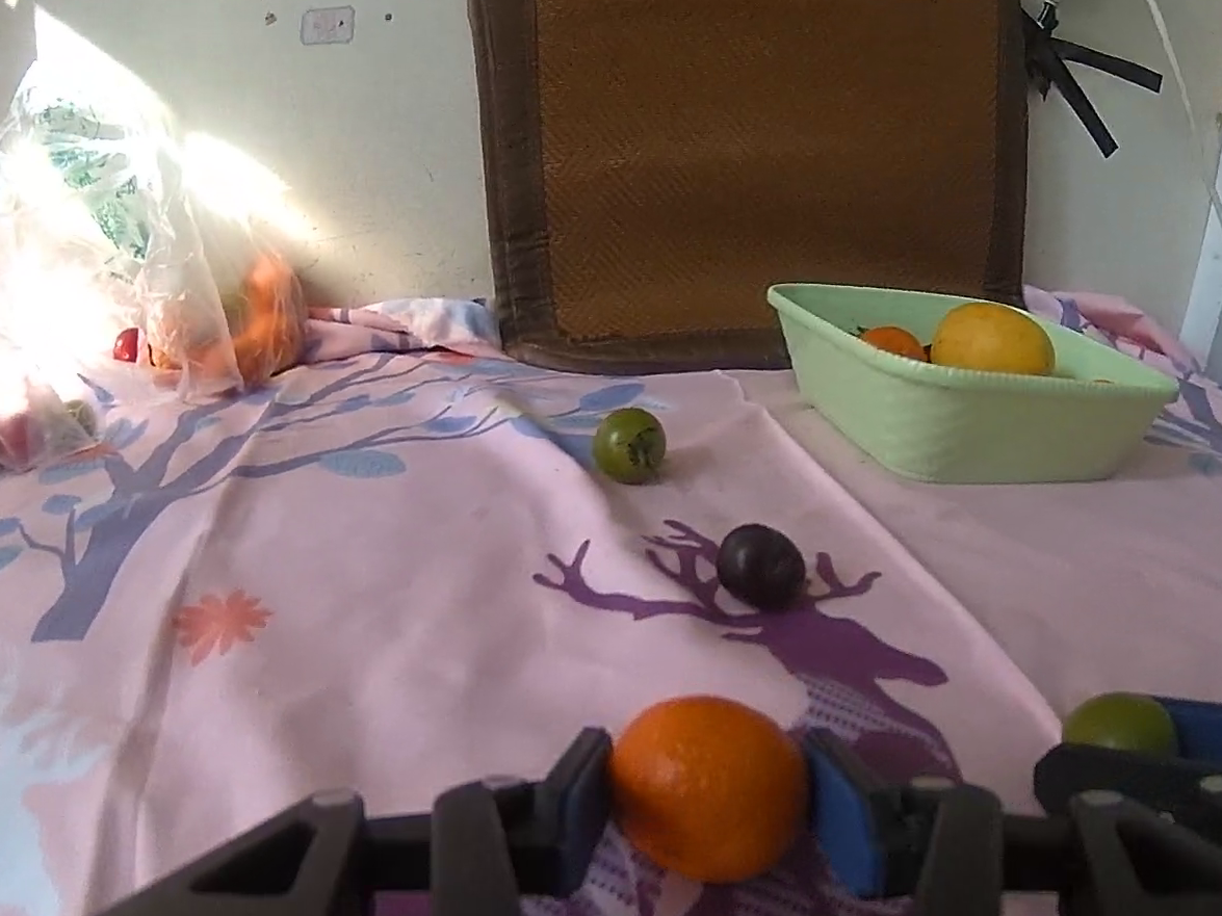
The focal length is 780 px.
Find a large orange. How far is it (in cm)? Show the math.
Location: (705, 775)
Opposite edges: (613, 790), (806, 790)
Size in the image = 806 − 613 = 193 px
Actual size ≈ 3.5 cm
Depth = focal length × actual size ÷ size in the image = 780 × 3.5 ÷ 193 = 14.1 cm
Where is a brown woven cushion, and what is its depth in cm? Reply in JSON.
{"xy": [734, 89], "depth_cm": 42.5}
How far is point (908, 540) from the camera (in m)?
0.268
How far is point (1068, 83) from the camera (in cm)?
48.1
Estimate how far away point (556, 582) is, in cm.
22.9
